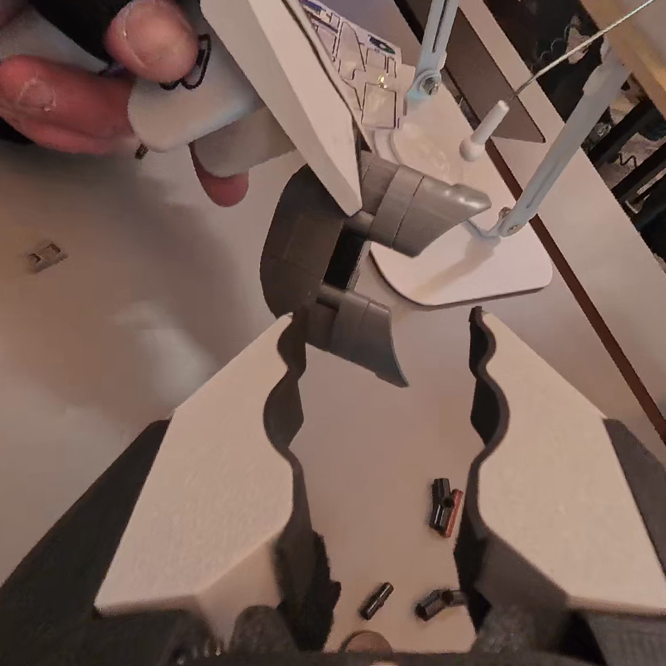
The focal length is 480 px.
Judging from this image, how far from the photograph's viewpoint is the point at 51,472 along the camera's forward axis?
17.2 cm

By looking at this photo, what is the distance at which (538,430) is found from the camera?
8.5 centimetres

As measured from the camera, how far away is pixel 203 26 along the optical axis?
0.145 meters

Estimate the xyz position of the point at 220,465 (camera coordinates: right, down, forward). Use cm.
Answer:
(-1.8, 2.3, 8.3)

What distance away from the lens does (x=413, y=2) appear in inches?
19.58

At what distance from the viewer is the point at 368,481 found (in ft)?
0.706

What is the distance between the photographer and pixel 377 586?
0.631ft

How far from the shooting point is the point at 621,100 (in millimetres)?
2007

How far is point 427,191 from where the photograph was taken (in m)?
0.141

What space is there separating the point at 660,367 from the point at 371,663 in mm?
413

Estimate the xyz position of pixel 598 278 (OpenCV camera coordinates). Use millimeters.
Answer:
(231, -47, 394)

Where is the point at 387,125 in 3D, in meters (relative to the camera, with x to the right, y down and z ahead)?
(0.040, -0.142, 0.337)

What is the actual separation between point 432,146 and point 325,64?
0.209m

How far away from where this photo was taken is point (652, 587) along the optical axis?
5.7 centimetres
